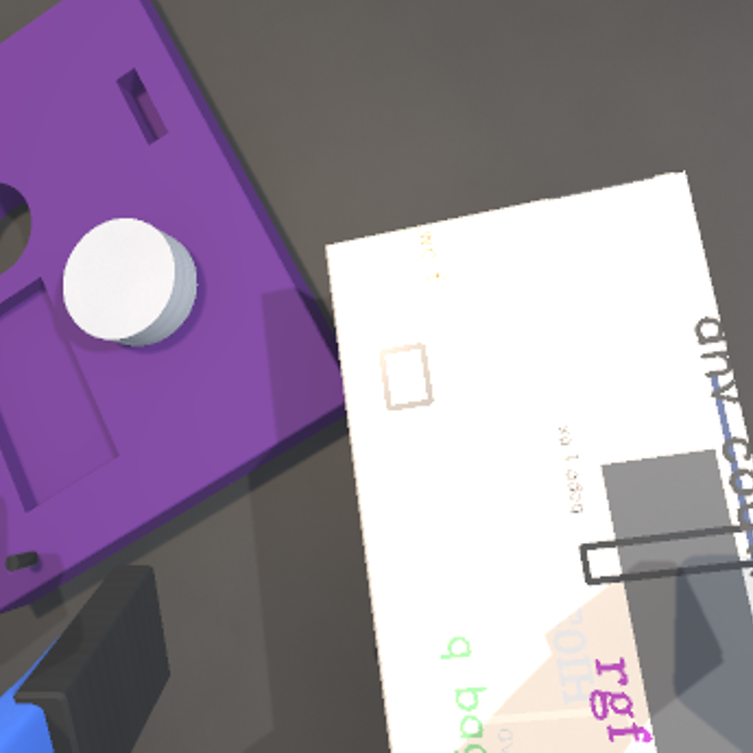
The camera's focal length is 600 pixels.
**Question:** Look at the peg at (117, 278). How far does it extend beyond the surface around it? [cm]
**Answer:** 1cm

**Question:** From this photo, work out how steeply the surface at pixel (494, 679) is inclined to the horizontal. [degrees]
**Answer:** 0 deg

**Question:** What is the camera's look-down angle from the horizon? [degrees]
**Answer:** 75 deg

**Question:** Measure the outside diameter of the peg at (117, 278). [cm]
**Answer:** 4cm

